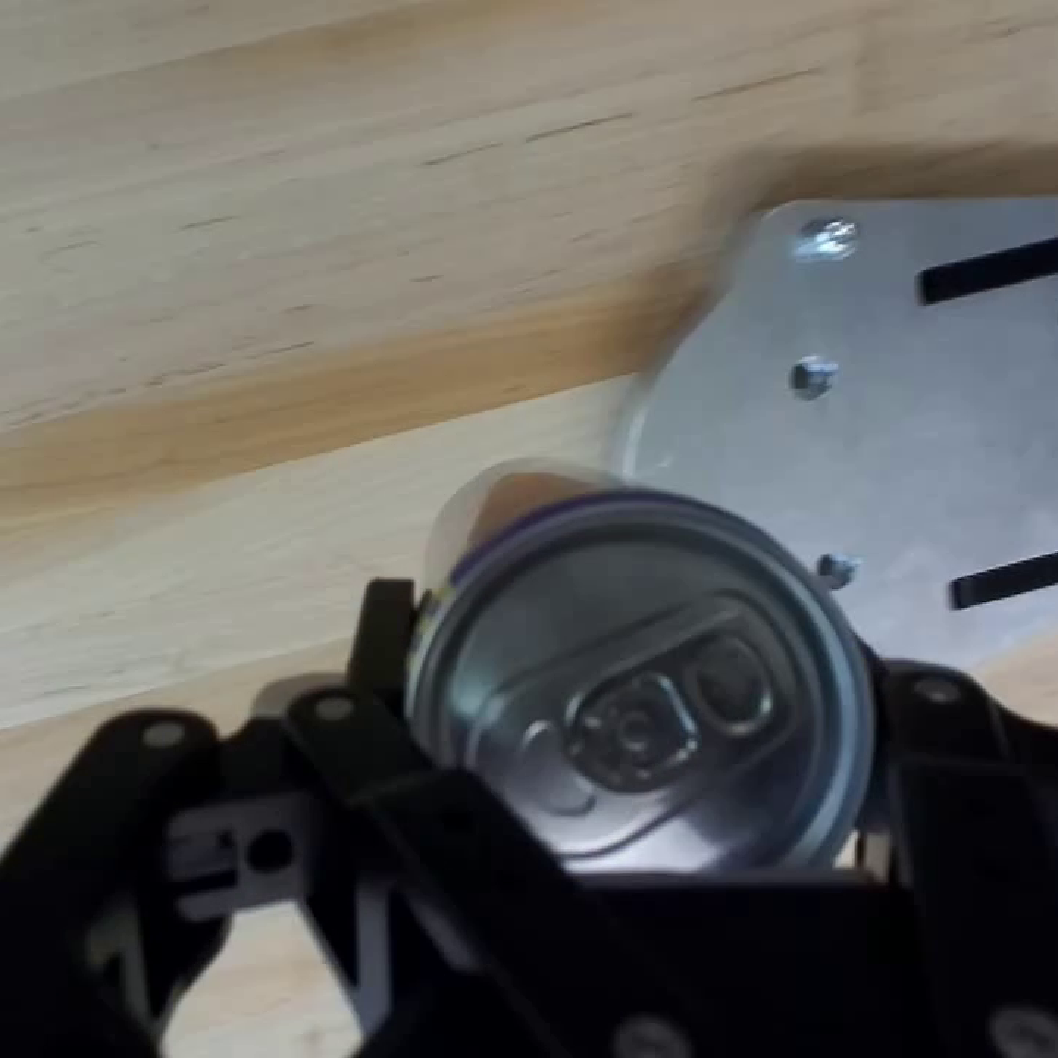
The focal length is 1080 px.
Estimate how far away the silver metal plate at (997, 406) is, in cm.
38.6
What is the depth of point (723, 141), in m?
0.359
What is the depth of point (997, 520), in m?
0.386
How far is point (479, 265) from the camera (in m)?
0.359
